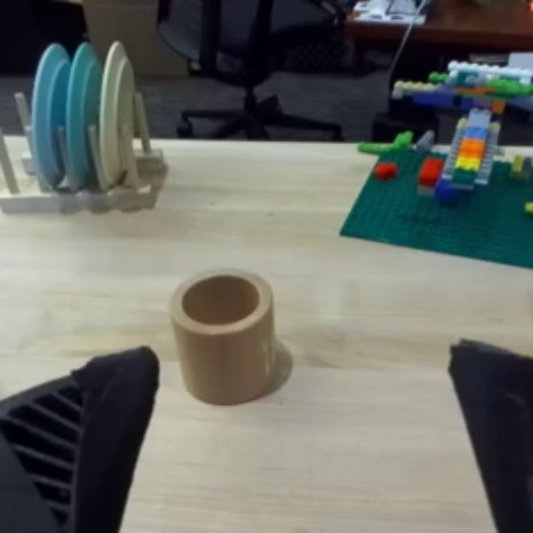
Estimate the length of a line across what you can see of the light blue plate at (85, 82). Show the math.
Actual span: about 11.2 cm
Edges: (77, 188), (87, 44)
Span in the image = sqrt((87 - 77)^2 + (188 - 44)^2) = 144 px
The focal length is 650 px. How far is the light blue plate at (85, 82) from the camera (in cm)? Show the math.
Depth = focal length * actual span / span in the image = 650 * 11.2 / 144 = 50.6 cm
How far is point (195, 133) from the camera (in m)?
2.62
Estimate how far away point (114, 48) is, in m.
0.50
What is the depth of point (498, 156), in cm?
61.3
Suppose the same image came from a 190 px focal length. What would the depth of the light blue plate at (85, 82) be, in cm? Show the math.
Depth = focal length * actual span / span in the image = 190 * 11.2 / 144 = 14.8 cm
